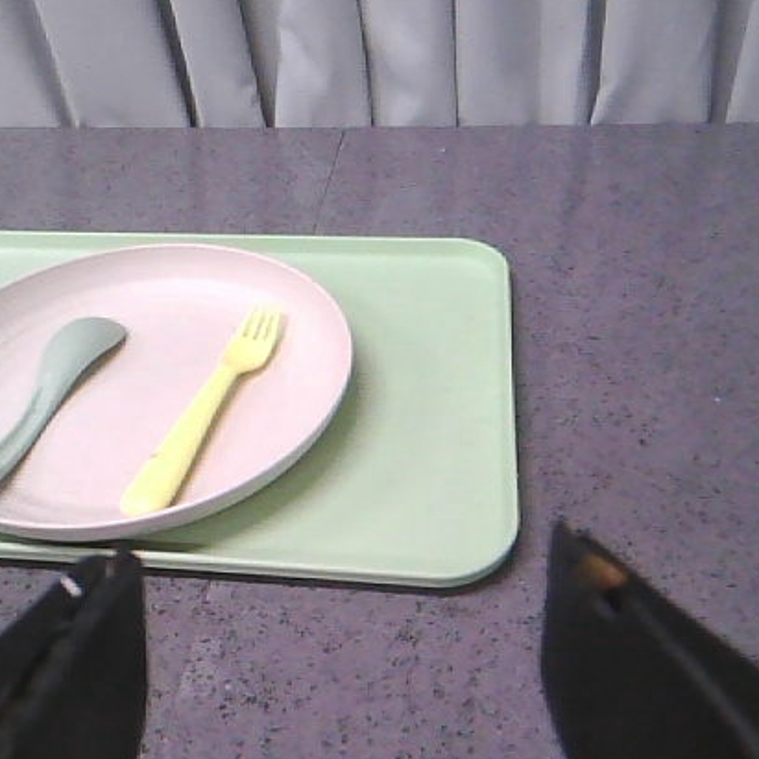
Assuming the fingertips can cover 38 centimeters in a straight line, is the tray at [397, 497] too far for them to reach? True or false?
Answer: false
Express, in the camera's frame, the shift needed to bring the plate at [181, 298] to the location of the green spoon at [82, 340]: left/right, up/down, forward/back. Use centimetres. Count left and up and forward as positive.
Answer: [4.7, -2.6, -4.2]
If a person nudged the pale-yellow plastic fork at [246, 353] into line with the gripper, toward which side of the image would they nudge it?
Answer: right
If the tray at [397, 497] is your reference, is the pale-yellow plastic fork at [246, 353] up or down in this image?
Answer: up
